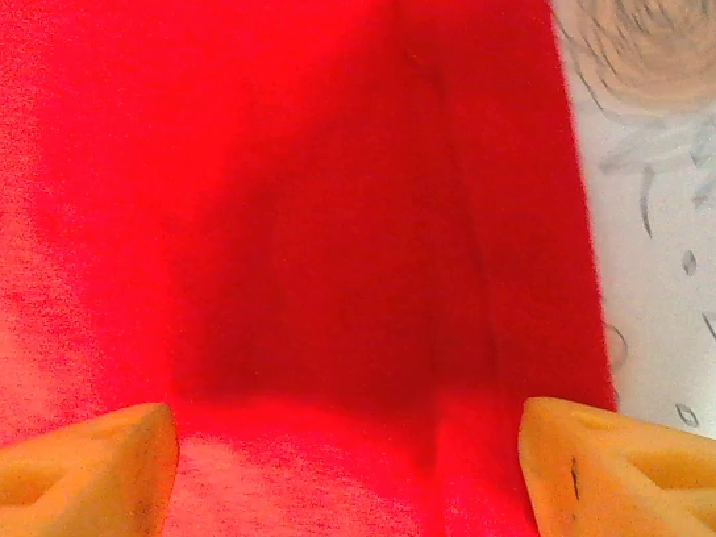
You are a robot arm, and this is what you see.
**Question:** Is the shirt at (246,152) leftward or rightward of the gripper?
**Answer:** left

**Question:** How far is the shirt at (246,152) from the tool's pointing line, up or down, in the wrist camera image in millimeters? A rough figure will do.
**Answer:** up by 42 millimetres

**Question:** How far in the gripper's pointing direction does the shirt at (246,152) lie beyond the fingertips in millimeters? A rough figure will do.
**Answer:** 30 millimetres

